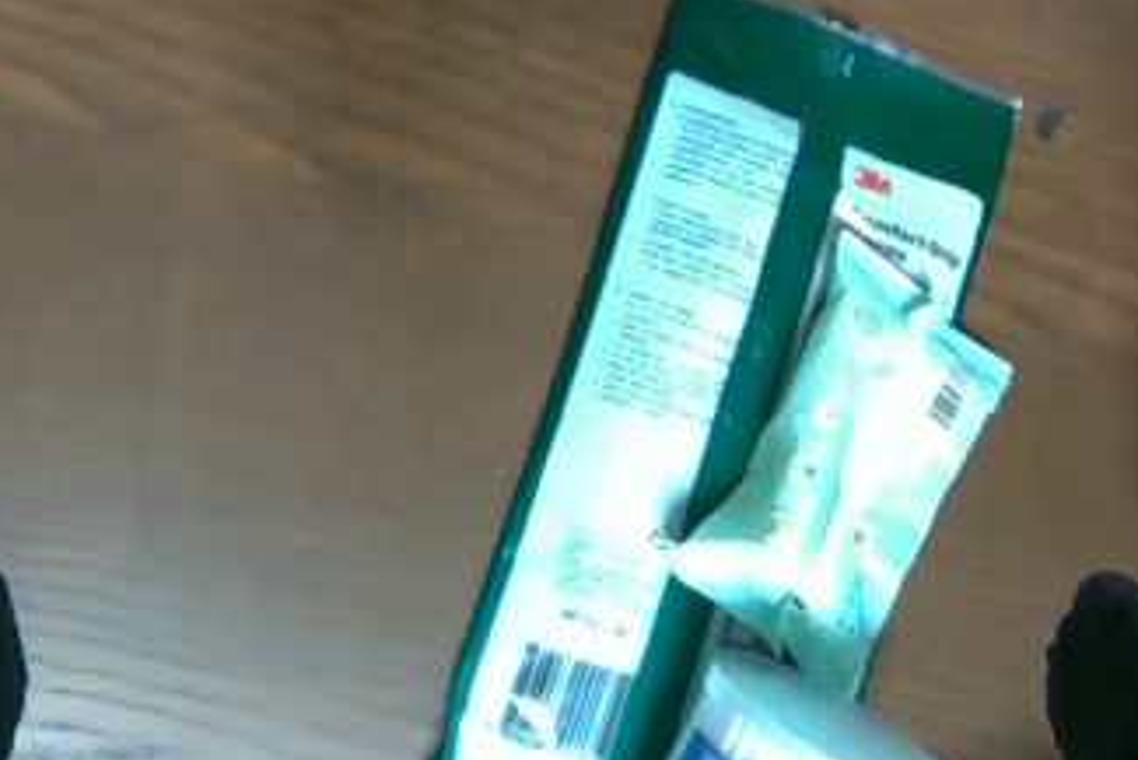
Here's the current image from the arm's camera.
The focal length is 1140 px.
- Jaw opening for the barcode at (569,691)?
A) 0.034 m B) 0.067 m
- A
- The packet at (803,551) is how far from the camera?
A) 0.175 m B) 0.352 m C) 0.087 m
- B
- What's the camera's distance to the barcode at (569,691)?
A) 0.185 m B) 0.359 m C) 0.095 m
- B
